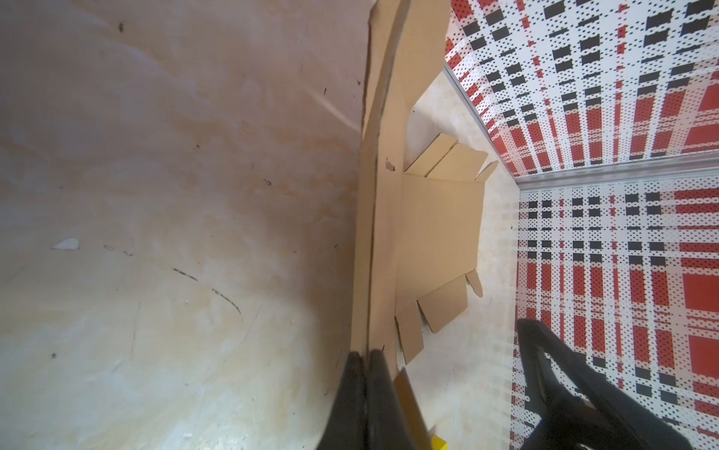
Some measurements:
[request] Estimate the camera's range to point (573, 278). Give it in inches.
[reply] 26.0 in
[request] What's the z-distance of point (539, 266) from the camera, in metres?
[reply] 0.713 m
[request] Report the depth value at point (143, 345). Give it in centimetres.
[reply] 13.1 cm
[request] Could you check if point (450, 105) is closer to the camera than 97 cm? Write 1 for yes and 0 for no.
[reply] 1
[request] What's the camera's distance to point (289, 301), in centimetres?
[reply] 19.1 cm
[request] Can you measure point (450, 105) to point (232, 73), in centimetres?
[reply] 33.8 cm
